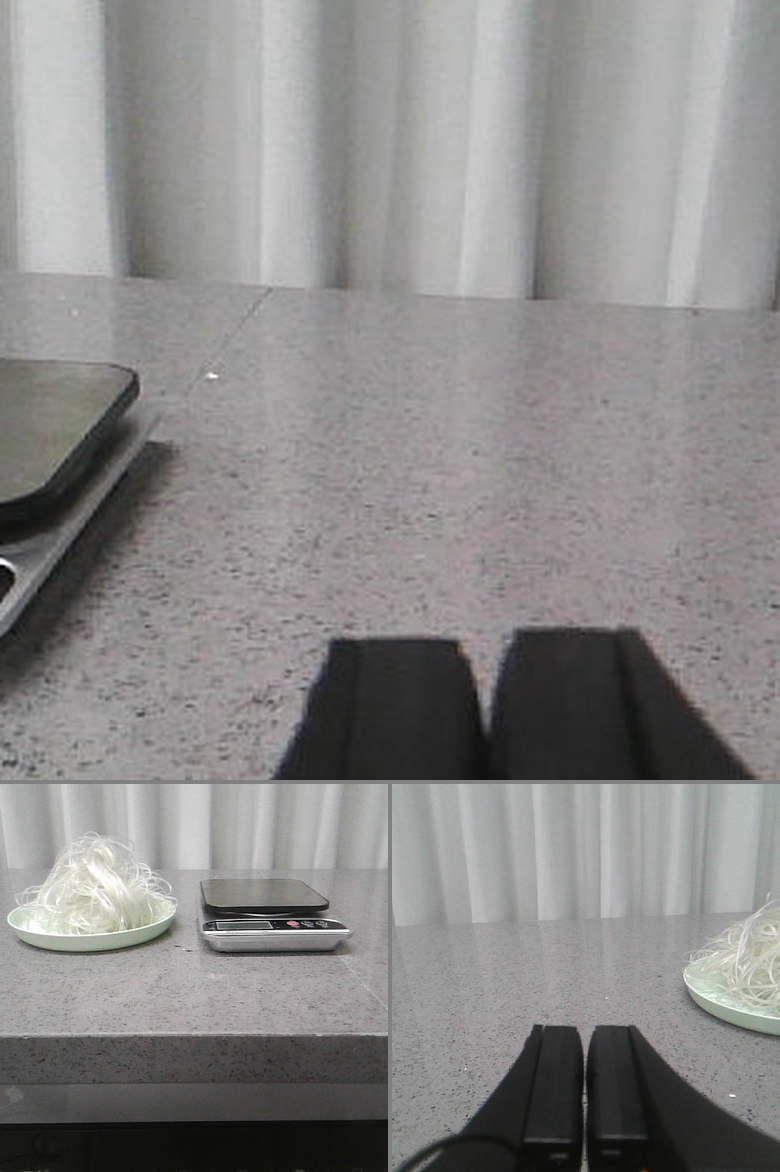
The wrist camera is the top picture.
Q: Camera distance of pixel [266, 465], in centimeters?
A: 49.8cm
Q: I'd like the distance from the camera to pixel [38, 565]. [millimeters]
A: 359mm
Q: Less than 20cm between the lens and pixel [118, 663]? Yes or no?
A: no
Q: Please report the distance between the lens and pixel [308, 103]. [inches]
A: 30.5in
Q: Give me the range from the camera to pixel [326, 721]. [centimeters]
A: 9.8cm
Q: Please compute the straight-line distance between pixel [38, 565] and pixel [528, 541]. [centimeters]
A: 16.8cm
